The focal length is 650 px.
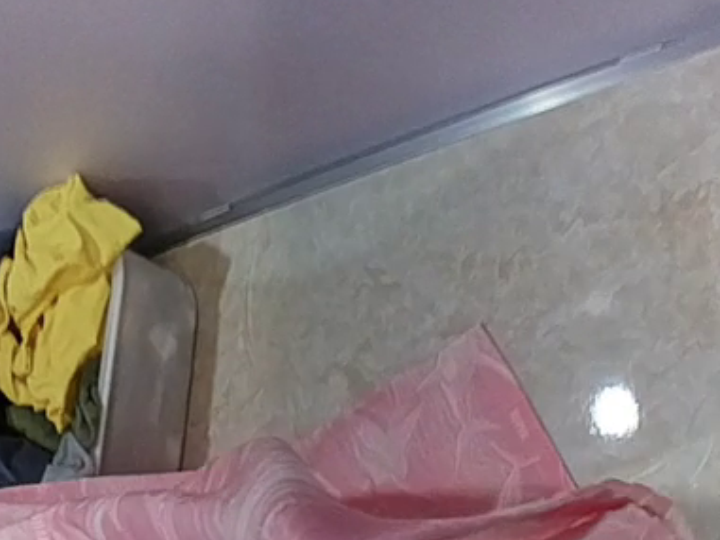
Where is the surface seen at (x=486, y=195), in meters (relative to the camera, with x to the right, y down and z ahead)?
(0.117, -0.068, 0.583)

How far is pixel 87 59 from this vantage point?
49.9cm

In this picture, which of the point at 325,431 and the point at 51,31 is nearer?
the point at 51,31

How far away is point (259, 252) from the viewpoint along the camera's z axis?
28.28 inches

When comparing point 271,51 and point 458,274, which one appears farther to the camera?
point 458,274

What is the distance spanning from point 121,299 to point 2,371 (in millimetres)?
150

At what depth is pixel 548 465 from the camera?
1.581 feet

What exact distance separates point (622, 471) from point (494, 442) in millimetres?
108

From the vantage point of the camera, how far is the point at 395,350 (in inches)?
23.29

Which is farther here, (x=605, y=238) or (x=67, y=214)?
(x=67, y=214)

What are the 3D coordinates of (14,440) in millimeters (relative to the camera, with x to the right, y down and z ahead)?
(-344, 176, 569)

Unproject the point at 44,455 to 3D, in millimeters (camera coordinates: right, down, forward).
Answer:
(-317, 193, 583)

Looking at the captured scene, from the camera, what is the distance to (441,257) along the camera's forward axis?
0.59 metres

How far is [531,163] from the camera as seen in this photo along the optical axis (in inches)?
22.28

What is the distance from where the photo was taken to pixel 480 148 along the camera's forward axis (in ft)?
1.97

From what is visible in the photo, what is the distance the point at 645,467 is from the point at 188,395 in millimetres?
494

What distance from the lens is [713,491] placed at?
0.41 m

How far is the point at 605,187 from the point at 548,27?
144 mm

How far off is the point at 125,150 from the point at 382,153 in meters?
0.27

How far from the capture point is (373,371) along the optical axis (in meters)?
0.60

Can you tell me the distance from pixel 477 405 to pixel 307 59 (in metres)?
0.33

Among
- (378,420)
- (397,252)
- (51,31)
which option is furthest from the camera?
(397,252)

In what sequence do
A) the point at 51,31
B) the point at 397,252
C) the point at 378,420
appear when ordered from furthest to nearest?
the point at 397,252
the point at 378,420
the point at 51,31
